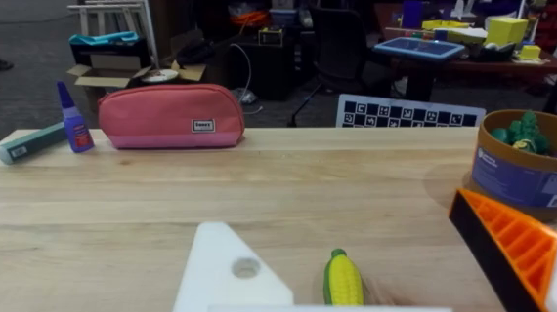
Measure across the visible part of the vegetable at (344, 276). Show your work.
Physical size ≈ 3.4 cm
Endpoints: (323, 276), (360, 276)
Apparent size = 360 - 323 = 37 px
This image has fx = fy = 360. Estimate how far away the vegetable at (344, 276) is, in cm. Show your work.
Distance = focal length * physical size / apparent size = 360 * 3.4 / 37 = 33.1 cm
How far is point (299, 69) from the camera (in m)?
3.599
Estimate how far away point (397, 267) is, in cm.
38.4
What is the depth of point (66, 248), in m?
0.405
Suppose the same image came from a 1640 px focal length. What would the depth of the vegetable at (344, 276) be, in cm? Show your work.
Distance = focal length * physical size / apparent size = 1640 * 3.4 / 37 = 150.7 cm
